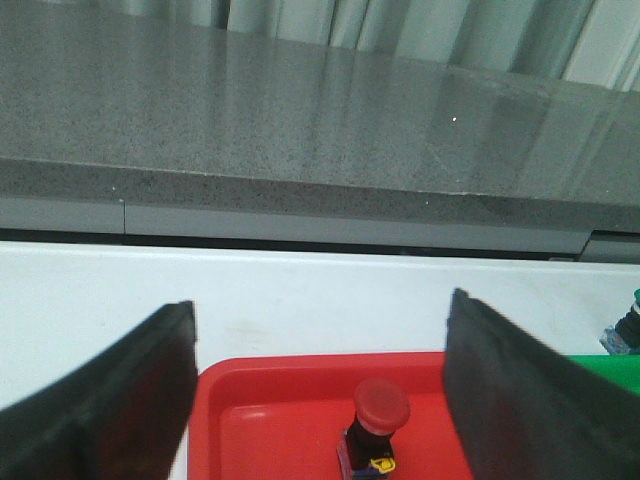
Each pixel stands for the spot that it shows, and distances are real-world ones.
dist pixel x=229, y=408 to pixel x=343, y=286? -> Estimated: 19.9 cm.
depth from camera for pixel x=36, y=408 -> It's roughly 6.9 cm from the lens.
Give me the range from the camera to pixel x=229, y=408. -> Roughly 39.0 cm.
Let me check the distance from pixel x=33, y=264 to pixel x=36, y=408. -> About 49.0 cm apart.
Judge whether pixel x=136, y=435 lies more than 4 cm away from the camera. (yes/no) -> Yes.
